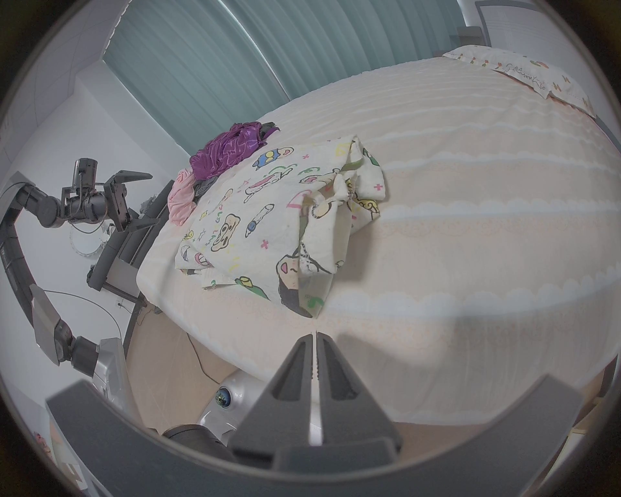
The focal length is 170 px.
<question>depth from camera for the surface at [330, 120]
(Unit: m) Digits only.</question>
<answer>0.332</answer>
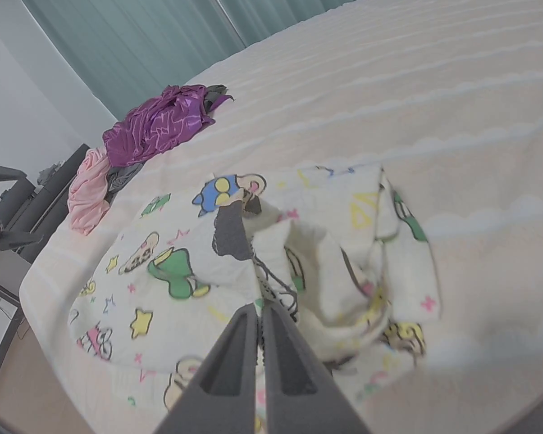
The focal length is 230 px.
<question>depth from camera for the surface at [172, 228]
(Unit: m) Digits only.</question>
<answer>0.181</answer>
